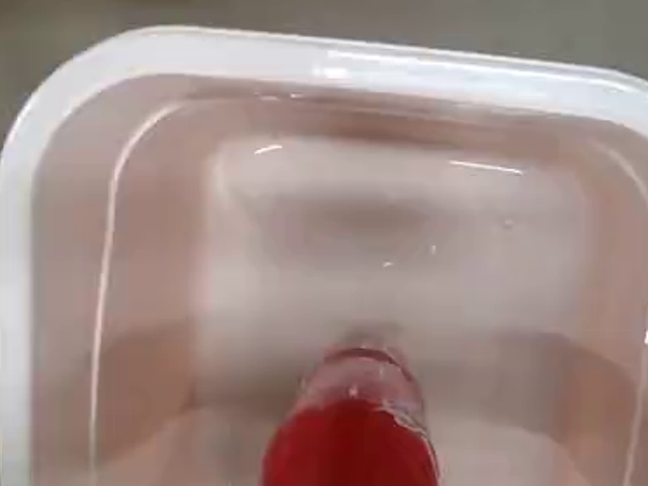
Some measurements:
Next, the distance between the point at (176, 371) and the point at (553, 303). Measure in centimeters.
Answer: Around 19.4 cm.
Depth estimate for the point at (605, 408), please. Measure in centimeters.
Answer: Depth: 27.6 cm.
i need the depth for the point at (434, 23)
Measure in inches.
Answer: I'd say 12.9 in.
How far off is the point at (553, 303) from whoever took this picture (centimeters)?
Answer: It's about 33.1 cm away.
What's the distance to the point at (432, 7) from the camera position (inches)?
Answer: The depth is 12.8 in.
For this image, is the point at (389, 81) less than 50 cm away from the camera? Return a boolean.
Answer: True
